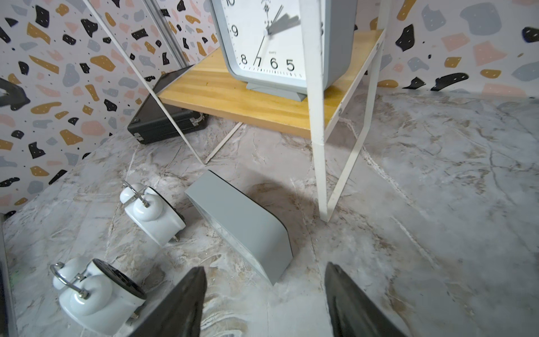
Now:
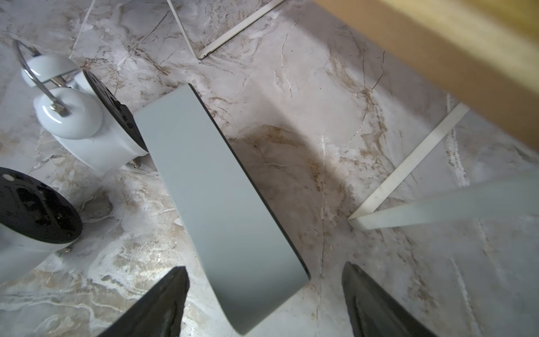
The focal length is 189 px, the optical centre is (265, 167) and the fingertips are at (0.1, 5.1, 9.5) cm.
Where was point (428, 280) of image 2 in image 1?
[383, 235]
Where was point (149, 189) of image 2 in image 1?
[188, 252]
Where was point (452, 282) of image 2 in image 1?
[397, 230]
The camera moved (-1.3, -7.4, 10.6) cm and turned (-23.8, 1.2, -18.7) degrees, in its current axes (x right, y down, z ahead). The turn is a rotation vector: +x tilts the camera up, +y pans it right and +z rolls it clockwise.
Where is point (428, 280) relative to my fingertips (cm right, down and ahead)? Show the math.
In image 1: (383, 235)
Lens distortion: small
Corrected for the turn = (383, 235) rotated by (23.8, -1.2, 18.7) degrees = (354, 185)
Disparity in y = 185 - 280 = -95 px
Pixels from centre = 185 - 167 = 18 px
Depth = (focal length * move down - pixels from centre * move ahead) / disparity = (189 * (-7.4) - 18 * 10.6) / (-95) = (-1398.6 - 190.8) / (-95) = -1589.4 / (-95) = 16.7 cm
Right of the camera ≈ 14.5 cm
Down from the camera ≈ 9.4 cm
Offset = (right, down, depth) - fingertips = (14.5, 9.4, 16.7) - (0.1, 5.1, 9.5) = (14.4, 4.3, 7.2) cm
Is that point where the fingertips would close? no
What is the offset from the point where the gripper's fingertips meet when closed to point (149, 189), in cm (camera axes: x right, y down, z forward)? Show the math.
In image 1: (188, 252)
Lens distortion: small, but non-square pixels can throw off triangulation
Depth ≈ 21.5 cm
Right of the camera = (x - centre x) * depth / focal length = (149 - 265) * 21.5 / 189 = -13.2 cm
Down from the camera = (y - centre y) * depth / focal length = (189 - 167) * 21.5 / 189 = 2.5 cm
Offset = (right, down, depth) - fingertips = (-13.2, 2.5, 21.5) - (0.1, 5.1, 9.5) = (-13.3, -2.6, 12.0) cm
Is that point where the fingertips would close? no
